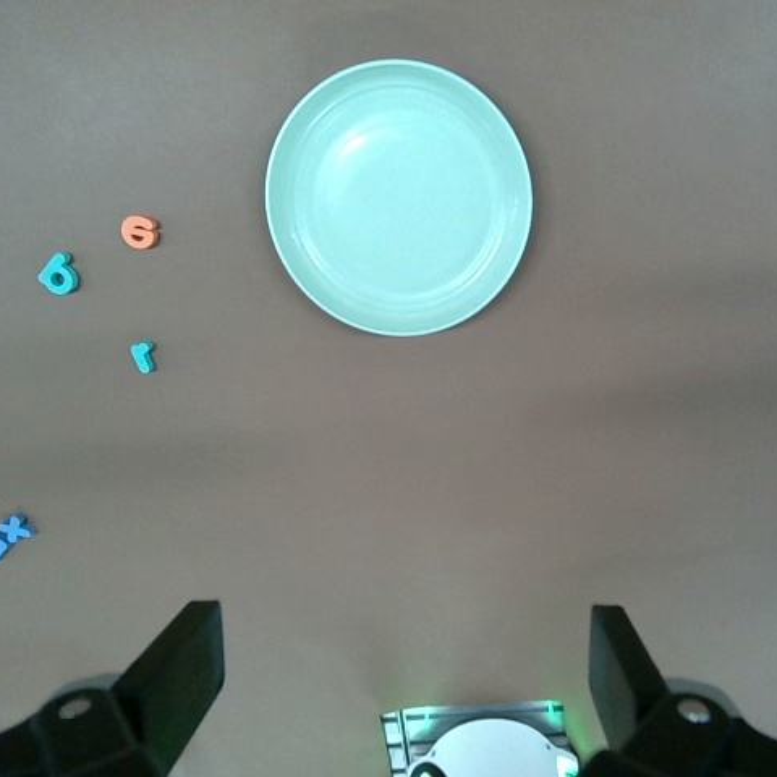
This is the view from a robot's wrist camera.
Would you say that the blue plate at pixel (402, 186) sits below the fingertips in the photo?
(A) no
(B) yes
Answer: A
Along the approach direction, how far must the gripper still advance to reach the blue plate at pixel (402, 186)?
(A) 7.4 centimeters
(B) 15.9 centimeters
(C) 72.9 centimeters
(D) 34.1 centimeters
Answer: D
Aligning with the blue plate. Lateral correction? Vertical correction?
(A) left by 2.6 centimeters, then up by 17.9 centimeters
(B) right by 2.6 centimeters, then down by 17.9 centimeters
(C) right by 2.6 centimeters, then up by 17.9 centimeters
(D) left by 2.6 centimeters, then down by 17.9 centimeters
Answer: A
